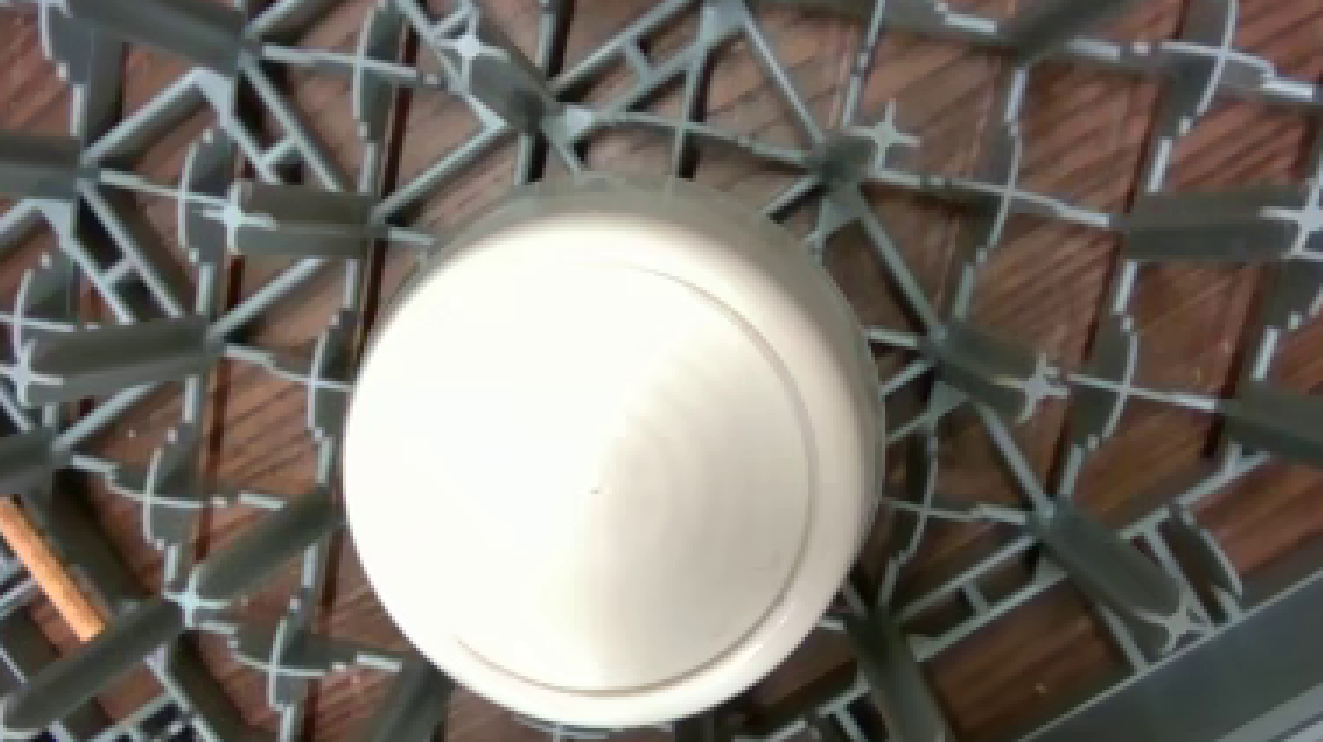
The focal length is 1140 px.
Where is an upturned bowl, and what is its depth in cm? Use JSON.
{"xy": [610, 456], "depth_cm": 20.2}
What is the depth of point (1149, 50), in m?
0.257
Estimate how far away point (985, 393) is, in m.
0.252
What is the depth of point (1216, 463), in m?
0.285
